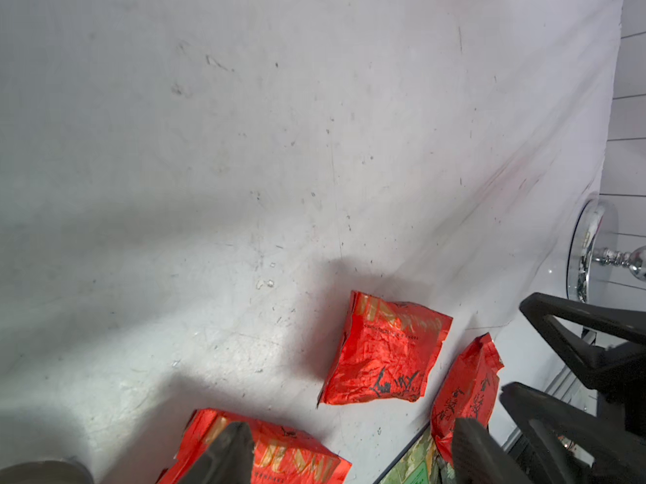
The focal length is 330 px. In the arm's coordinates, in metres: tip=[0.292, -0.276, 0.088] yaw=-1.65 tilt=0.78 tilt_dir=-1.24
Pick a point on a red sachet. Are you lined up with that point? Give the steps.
Red sachet: pixel (393, 334)
Going straight down, the gripper lands at: (240, 348)
Gap right in the image ≈ 0.071 m
Gap up in the image ≈ -0.006 m, after correcting for the viewing angle (in raw pixels, the point is above the landing spot)
Image right, in the arm's axes = (cos(yaw), sin(yaw)) = (cos(-1.65), sin(-1.65)) = (-0.079, -0.997)
Image up, in the arm's axes = (-sin(yaw), cos(yaw)) = (0.997, -0.079)
Move = gap right * image right + gap up * image up = 0.071 * (-0.079, -0.997) + (-0.006) * (0.997, -0.079) = (-0.012, -0.070) m
Target = tip + move = (0.292, -0.276) + (-0.012, -0.070) = (0.280, -0.346) m
Distance to move = sqrt((-0.012)^2 + (-0.070)^2) = 0.071 m
Lined up (within 0.02 m)? 0.071 >= 0.02, so no
